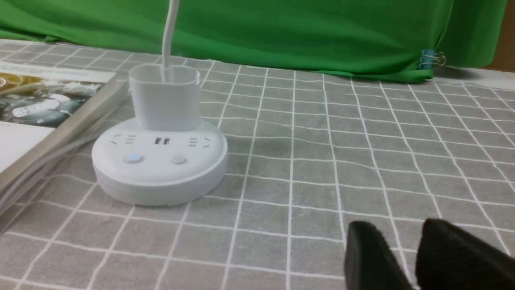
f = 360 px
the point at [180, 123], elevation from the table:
4 centimetres
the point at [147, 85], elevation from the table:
8 centimetres
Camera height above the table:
24 centimetres
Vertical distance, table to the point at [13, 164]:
3 centimetres
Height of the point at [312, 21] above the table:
8 centimetres
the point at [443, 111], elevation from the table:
0 centimetres
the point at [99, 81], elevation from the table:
4 centimetres
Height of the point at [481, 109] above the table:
0 centimetres
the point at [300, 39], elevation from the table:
5 centimetres
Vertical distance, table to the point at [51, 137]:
3 centimetres
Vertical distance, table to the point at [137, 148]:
3 centimetres
